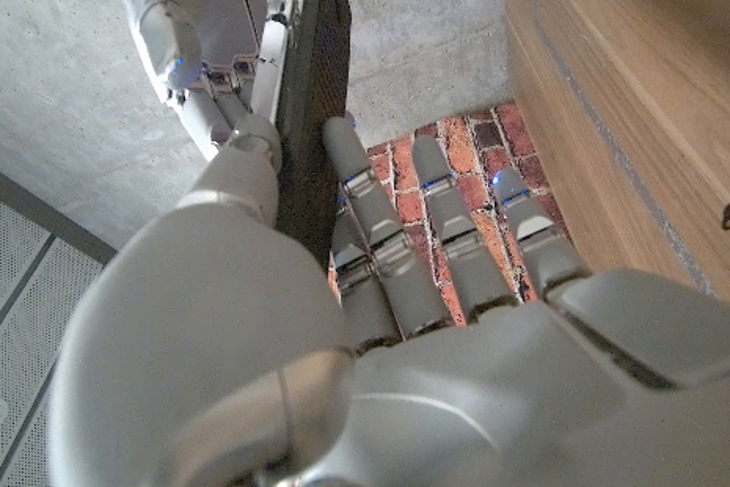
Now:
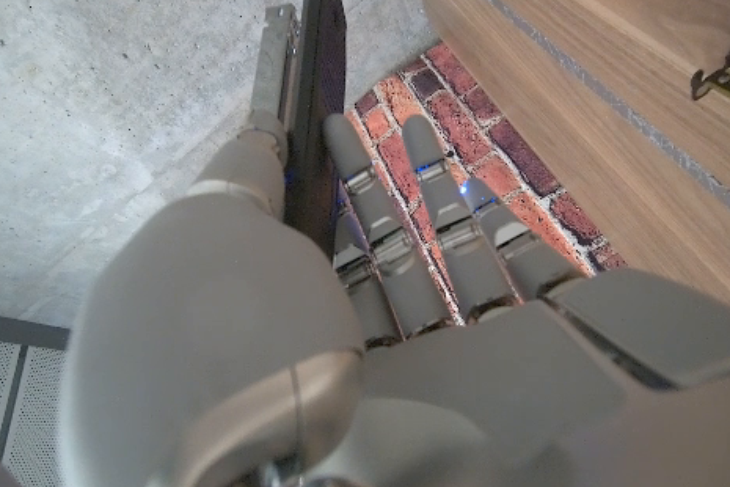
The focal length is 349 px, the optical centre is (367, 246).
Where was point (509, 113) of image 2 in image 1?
[556, 190]
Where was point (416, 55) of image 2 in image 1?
[487, 107]
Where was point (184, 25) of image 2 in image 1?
hidden
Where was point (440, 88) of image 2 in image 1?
[498, 144]
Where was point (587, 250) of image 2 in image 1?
hidden
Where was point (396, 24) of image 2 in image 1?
[477, 72]
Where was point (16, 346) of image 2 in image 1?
[47, 232]
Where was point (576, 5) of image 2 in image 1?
[643, 108]
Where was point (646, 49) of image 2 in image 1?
[695, 169]
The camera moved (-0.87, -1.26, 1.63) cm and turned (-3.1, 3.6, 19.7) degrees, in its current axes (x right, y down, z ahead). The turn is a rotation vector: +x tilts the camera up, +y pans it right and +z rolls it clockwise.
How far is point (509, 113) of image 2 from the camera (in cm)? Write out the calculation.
In image 1: (556, 190)
Lens distortion: small, but non-square pixels can throw off triangulation
Depth ≈ 64.1 cm
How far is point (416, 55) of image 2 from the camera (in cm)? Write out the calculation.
In image 1: (487, 107)
Lens distortion: small, but non-square pixels can throw off triangulation
Depth ≈ 86.6 cm
